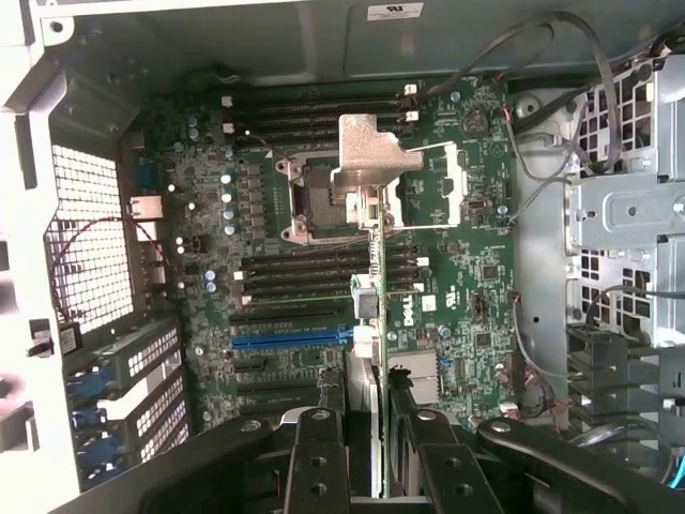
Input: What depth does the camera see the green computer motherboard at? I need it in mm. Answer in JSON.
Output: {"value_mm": 350}
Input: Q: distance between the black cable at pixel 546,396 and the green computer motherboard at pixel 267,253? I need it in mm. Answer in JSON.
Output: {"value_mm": 273}
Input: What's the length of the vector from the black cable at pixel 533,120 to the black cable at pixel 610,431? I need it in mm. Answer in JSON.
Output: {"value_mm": 248}
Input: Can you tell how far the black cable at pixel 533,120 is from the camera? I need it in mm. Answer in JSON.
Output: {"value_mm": 359}
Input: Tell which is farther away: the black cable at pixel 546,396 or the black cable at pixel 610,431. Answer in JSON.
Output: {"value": "black cable at pixel 546,396"}
